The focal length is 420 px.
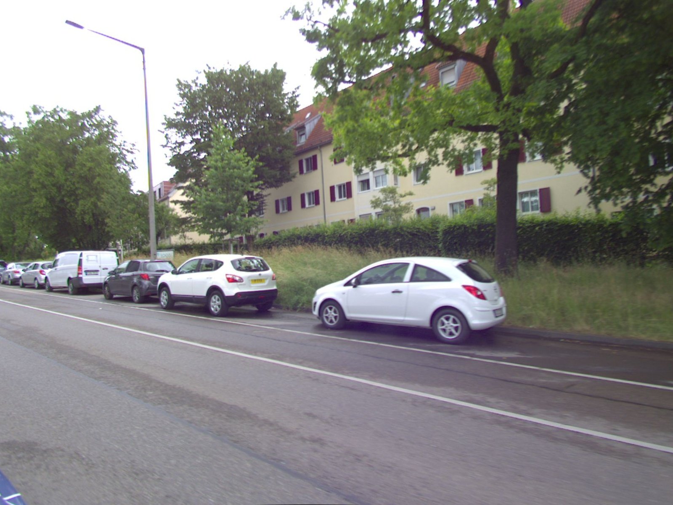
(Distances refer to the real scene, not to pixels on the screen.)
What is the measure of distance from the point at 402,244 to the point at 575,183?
935 cm

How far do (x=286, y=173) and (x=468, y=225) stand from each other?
17260 mm

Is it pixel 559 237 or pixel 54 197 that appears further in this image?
pixel 54 197

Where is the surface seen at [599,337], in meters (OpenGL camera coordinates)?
(4.47, -1.41, -7.46)

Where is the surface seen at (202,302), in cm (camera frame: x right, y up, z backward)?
(-357, -128, -1097)

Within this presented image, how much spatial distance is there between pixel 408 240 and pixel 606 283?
38.5 ft

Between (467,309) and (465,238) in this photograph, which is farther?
(465,238)

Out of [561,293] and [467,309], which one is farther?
[561,293]

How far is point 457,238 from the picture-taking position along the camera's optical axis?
771 inches

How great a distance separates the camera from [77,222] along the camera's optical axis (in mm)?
31580

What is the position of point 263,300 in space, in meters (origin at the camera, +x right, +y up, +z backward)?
(-1.91, -1.21, -10.89)

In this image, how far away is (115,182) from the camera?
3348 cm

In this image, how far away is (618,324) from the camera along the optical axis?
7.70 metres

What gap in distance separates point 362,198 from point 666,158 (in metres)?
20.6

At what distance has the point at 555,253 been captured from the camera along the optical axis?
17.2 meters

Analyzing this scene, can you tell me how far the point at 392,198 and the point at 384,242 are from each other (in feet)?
10.4

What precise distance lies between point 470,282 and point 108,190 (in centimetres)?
2804

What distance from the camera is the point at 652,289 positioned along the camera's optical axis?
902 cm

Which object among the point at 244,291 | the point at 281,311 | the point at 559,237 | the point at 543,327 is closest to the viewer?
the point at 543,327

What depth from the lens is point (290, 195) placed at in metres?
37.5

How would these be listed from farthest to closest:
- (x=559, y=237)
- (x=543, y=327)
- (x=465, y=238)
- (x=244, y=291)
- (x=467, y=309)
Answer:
(x=465, y=238), (x=559, y=237), (x=244, y=291), (x=543, y=327), (x=467, y=309)

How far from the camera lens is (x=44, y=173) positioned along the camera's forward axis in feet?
96.9

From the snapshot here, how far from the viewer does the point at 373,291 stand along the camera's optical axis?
8.09 meters
